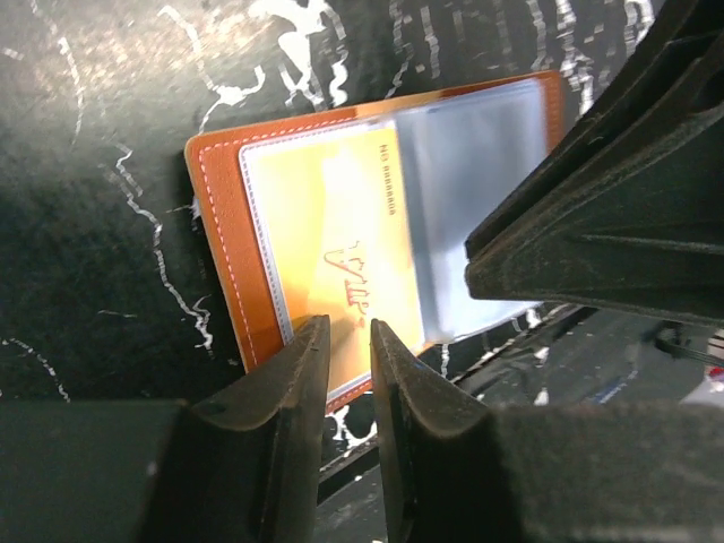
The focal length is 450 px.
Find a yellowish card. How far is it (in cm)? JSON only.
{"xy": [325, 191], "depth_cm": 14.7}
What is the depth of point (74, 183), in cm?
12.2
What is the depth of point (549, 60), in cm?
19.7
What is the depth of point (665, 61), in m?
0.111
